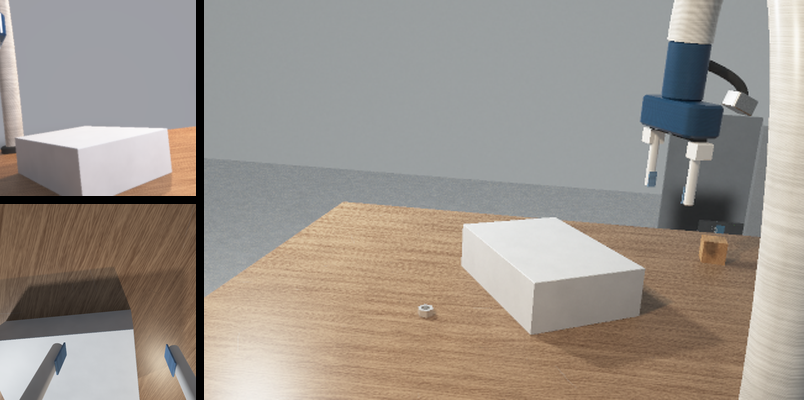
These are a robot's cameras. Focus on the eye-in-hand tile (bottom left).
Q1. Is the gripper going to be short of the box at column 85, row 363 even after moving 200 millimeters in the direction it points?
A: No
B: Yes
A1. A: No

Q2. Sideways and up-down adjustment to point the claw at the box at column 85, row 363?
A: 52 millimeters right, then 106 millimeters up
B: 52 millimeters left, then 106 millimeters down
C: 52 millimeters right, then 106 millimeters down
D: 52 millimeters left, then 106 millimeters up
A2. B: 52 millimeters left, then 106 millimeters down

